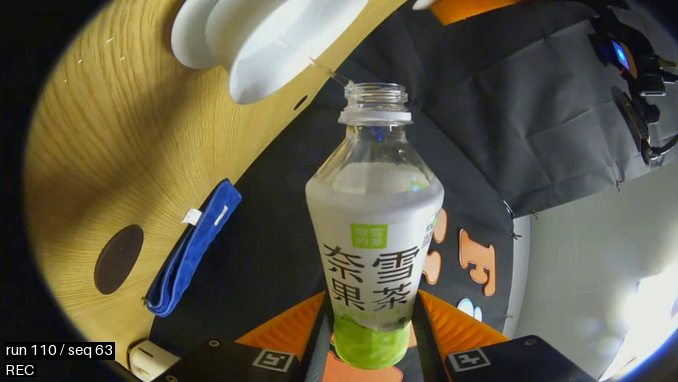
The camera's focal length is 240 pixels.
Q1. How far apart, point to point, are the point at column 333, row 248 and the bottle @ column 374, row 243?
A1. 1.7 cm.

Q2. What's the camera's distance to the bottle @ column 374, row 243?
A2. 7.6 cm.

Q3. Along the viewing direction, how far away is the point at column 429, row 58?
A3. 74.1 cm.

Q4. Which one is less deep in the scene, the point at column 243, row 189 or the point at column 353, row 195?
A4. The point at column 353, row 195.

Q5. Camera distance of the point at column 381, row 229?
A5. 7.3 cm.

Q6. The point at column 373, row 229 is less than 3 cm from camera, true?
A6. No.

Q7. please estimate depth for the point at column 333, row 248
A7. 8.6 cm.

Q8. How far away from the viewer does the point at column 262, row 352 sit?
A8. 6.5 cm.

